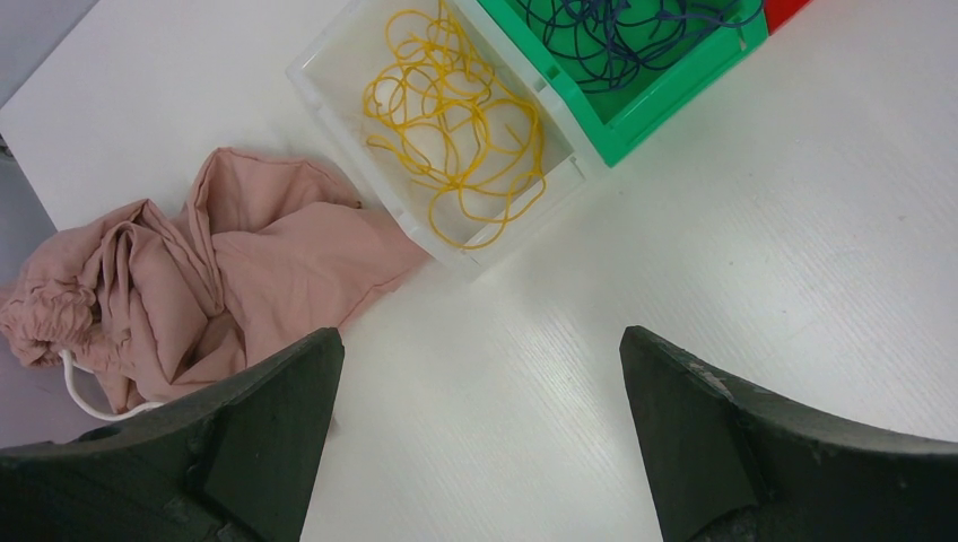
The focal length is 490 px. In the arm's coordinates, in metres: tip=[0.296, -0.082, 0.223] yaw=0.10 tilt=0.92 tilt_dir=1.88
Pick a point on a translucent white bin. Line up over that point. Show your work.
Translucent white bin: at (343, 59)
Where the gripper would land: (560, 299)
Error right in the image ≈ -0.131 m
Error up in the image ≈ 0.162 m
Image right, in the arm's axes = (cos(yaw), sin(yaw)) = (cos(0.10), sin(0.10)) = (0.995, 0.100)
Image up, in the arm's axes = (-sin(yaw), cos(yaw)) = (-0.100, 0.995)
Move = error right × image right + error up × image up = -0.131 × (0.995, 0.100) + 0.162 × (-0.100, 0.995) = (-0.147, 0.148) m
Goal = tip + move = (0.296, -0.082) + (-0.147, 0.148) = (0.149, 0.066) m
Length of the move = √((-0.147)² + 0.148²) = 0.209 m
Lined up to begin with (within 0.02 m)? 0.209 ≥ 0.02, so no
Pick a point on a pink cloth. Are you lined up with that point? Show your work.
Pink cloth: at (174, 298)
Where the gripper would land: (560, 299)
Error right in the image ≈ -0.274 m
Error up in the image ≈ 0.003 m
Image right, in the arm's axes = (cos(yaw), sin(yaw)) = (cos(0.10), sin(0.10)) = (0.995, 0.100)
Image up, in the arm's axes = (-sin(yaw), cos(yaw)) = (-0.100, 0.995)
Move = error right × image right + error up × image up = -0.274 × (0.995, 0.100) + 0.003 × (-0.100, 0.995) = (-0.273, -0.024) m
Goal = tip + move = (0.296, -0.082) + (-0.273, -0.024) = (0.023, -0.106) m
Length of the move = √((-0.273)² + (-0.024)²) = 0.274 m
Lined up (within 0.02 m)? 0.274 ≥ 0.02, so no
